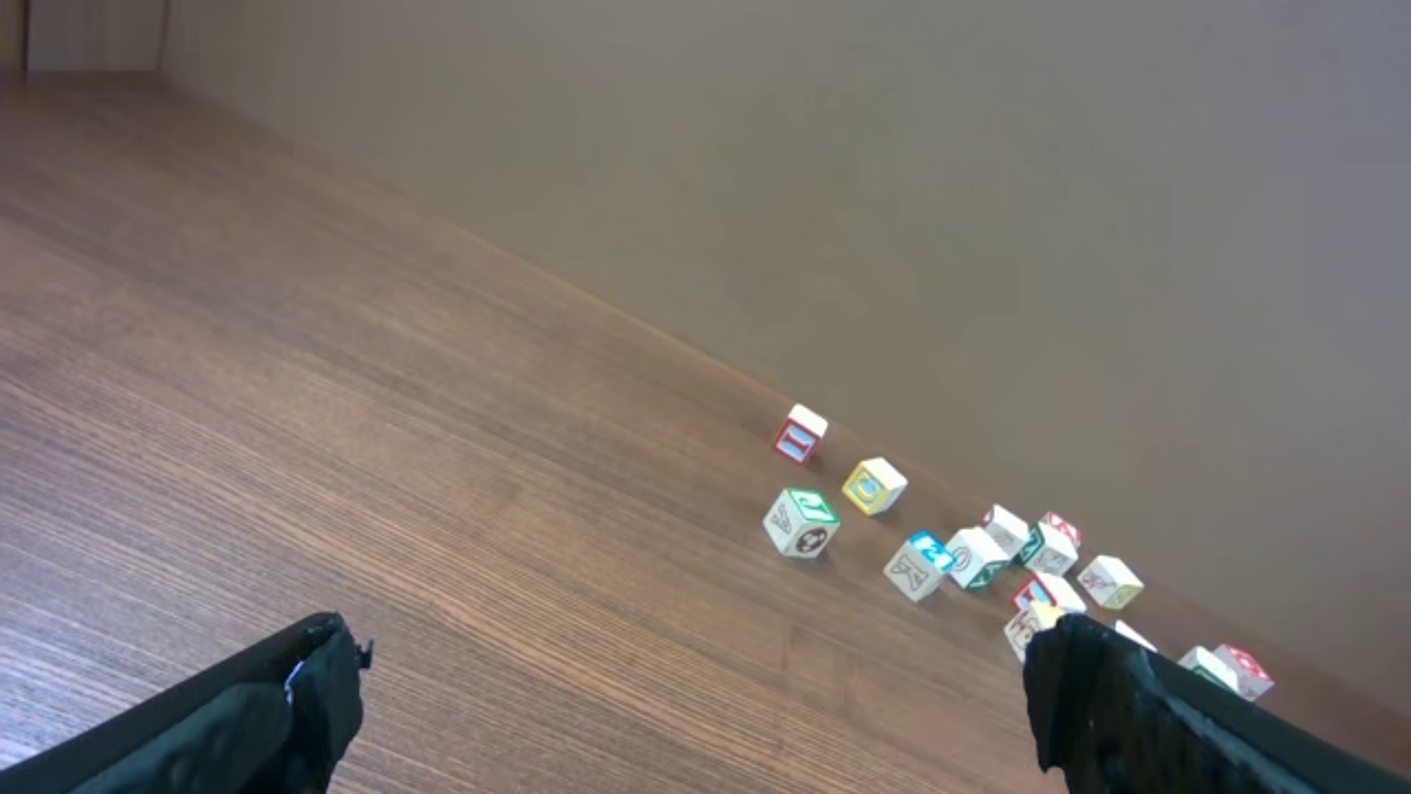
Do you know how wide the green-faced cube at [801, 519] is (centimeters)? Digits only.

4.0

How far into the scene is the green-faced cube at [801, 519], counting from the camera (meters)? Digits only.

0.427

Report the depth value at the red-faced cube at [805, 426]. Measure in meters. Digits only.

0.532

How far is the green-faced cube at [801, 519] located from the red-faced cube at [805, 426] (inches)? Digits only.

4.7

